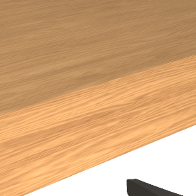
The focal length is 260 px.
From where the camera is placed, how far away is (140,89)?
517 millimetres

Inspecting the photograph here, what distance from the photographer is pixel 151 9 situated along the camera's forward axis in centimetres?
276.0

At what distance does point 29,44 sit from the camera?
6.575ft

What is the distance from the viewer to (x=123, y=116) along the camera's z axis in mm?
456

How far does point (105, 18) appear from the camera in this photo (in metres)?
2.505

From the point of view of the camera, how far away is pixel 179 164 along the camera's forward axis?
1.321ft

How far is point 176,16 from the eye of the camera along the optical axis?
2.710 m

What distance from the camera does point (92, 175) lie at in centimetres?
35.8

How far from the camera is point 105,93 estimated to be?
1.609 ft
